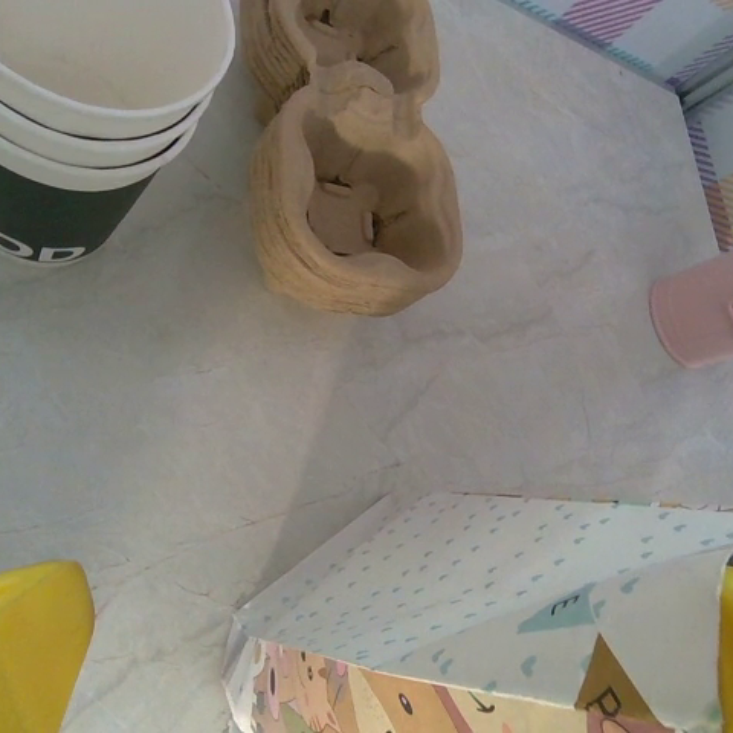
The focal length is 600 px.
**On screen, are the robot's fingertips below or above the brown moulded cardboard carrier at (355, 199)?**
below

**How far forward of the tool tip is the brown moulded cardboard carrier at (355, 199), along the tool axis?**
279 millimeters

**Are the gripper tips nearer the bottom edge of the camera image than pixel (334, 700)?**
no

